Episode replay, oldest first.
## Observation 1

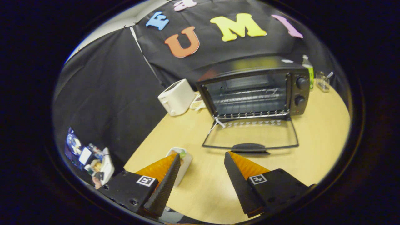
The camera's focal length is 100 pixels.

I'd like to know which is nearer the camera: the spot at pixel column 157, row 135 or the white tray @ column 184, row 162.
Closer: the white tray @ column 184, row 162
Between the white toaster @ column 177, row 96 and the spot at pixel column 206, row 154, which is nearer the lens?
The spot at pixel column 206, row 154 is closer to the camera.
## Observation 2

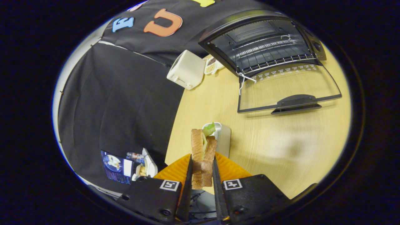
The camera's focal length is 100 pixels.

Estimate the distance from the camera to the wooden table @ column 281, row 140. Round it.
Depth: 17 centimetres.
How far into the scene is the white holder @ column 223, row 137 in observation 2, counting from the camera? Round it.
Depth: 25 centimetres.
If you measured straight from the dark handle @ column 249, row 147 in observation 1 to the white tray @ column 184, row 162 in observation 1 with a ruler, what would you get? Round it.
Best guess: 19 centimetres.
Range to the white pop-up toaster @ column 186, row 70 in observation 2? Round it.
It's roughly 42 centimetres from the lens.
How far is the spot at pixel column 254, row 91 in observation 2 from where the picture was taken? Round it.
Somewhere near 27 centimetres.
